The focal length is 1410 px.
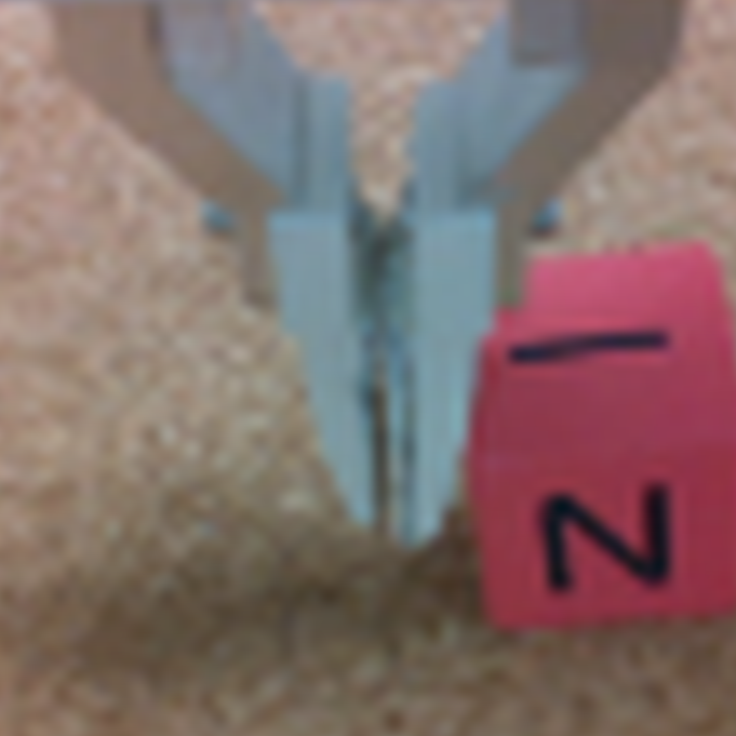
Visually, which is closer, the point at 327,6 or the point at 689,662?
the point at 689,662

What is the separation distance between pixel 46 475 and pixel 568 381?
9.2 cm

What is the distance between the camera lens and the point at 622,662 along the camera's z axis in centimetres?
18.2

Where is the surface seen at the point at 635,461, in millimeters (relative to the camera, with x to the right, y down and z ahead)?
(32, 11, 165)

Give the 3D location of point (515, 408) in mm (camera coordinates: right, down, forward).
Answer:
(18, 5, 169)

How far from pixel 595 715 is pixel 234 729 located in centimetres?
4.8

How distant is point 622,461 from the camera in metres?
0.165

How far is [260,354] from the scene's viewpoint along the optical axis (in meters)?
0.232

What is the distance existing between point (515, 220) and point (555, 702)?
0.070 meters

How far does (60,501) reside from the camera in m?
0.217

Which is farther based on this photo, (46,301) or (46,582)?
(46,301)

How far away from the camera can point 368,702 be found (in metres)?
0.185

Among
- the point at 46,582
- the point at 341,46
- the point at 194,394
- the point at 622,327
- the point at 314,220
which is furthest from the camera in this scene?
the point at 341,46

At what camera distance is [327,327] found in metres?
0.154

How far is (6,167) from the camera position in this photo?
276 mm

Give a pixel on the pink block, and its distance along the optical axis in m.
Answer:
[595,448], 0.164 m

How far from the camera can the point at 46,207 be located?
0.266m

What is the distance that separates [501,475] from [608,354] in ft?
0.065
